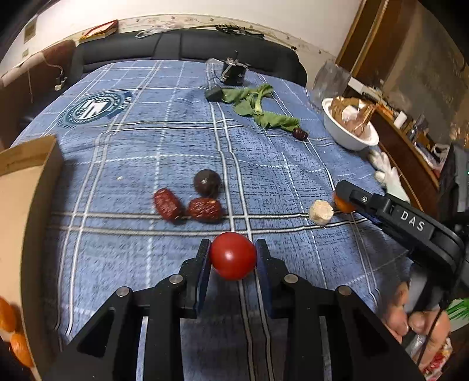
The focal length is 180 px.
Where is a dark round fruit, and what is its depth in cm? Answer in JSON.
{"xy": [207, 181], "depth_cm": 16.3}
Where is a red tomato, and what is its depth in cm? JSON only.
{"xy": [233, 257], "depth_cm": 10.4}
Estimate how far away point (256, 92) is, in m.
0.350
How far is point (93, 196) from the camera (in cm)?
14.0
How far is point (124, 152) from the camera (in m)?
0.177
